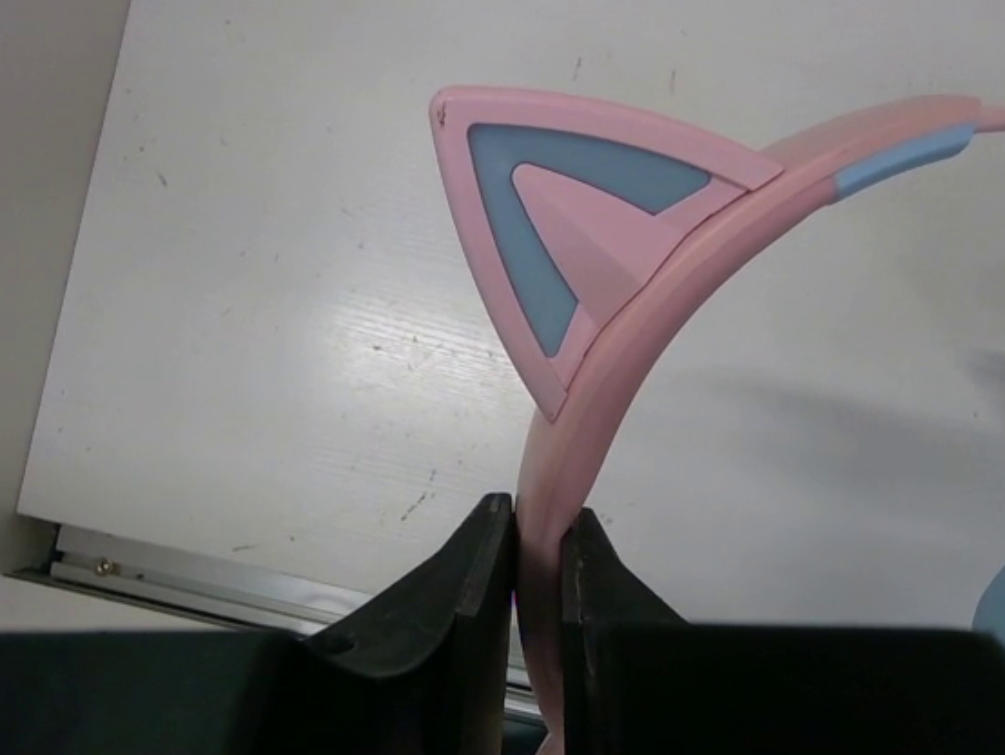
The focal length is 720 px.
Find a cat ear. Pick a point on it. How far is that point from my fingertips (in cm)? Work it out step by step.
Where the fingertips would meet: pixel (538, 514), depth ≈ 14.9 cm
Cat ear: pixel (574, 193), depth ≈ 11.3 cm
Ahead = object depth - fingertip depth = 11.3 - 14.9 = -3.6 cm
Right of the fingertips ≈ 0.7 cm
Down from the fingertips ≈ -5.5 cm
Distance = √(ahead² + right² + down²) = √((-3.6)² + 0.7² + (-5.5)²) = 6.6 cm
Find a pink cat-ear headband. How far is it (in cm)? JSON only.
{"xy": [606, 215], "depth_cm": 11.4}
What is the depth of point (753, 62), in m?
0.48
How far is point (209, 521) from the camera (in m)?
0.47
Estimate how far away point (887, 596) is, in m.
0.47
